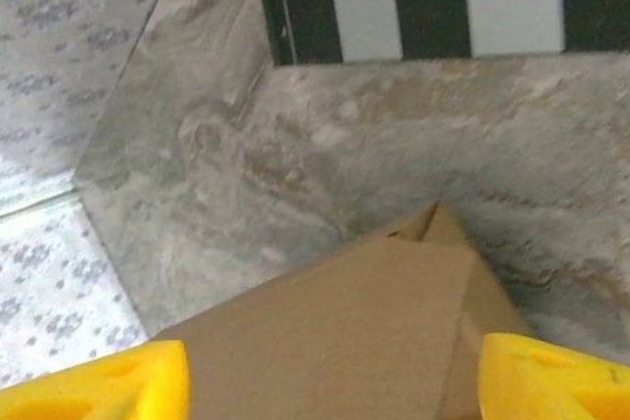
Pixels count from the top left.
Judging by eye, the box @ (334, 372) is 18.5 cm from the camera.
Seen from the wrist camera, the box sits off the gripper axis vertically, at 7.4 cm down.
